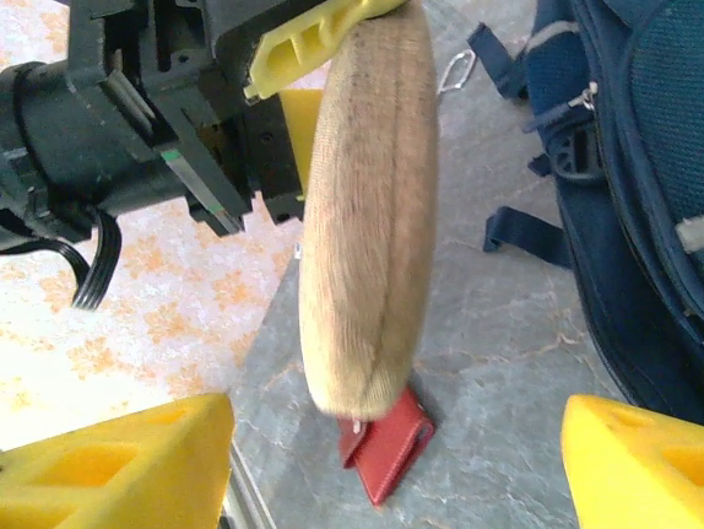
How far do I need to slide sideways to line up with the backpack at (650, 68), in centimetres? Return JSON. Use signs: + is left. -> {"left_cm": -9.5}
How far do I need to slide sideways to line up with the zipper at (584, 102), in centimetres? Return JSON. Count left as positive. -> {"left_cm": -9.2}
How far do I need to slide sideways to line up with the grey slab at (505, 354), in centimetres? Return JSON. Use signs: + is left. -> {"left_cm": -6.8}
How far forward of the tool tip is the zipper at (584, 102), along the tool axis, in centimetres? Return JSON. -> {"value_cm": 17.2}
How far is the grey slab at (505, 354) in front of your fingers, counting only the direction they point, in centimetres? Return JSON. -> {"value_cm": 17.0}
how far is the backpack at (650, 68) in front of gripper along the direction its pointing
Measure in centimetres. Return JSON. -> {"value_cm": 12.0}
